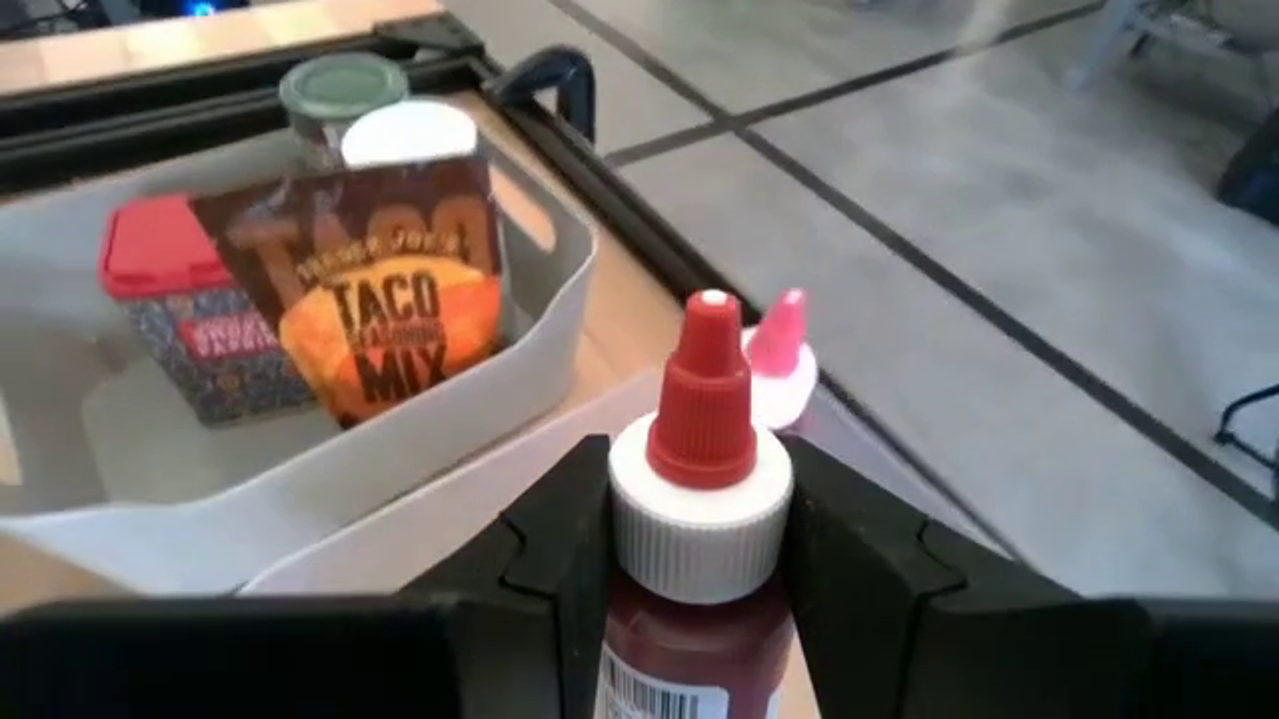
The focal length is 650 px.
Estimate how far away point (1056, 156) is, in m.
2.140
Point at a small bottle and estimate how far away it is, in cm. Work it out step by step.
Location: (700, 630)
Endpoints: (614, 502), (786, 509)
Apparent span = sqrt((786 - 614)^2 + (509 - 502)^2) = 172 px
Actual span ≈ 2.3 cm
Depth = focal length * actual span / apparent span = 650 * 2.3 / 172 = 8.7 cm
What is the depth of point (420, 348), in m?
0.226
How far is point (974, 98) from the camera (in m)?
2.367
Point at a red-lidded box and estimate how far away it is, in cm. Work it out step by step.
Location: (202, 328)
Endpoints: (122, 208), (255, 415)
Apparent span = sqrt((255 - 122)^2 + (415 - 208)^2) = 246 px
Actual span ≈ 8.8 cm
Depth = focal length * actual span / apparent span = 650 * 8.8 / 246 = 23.3 cm
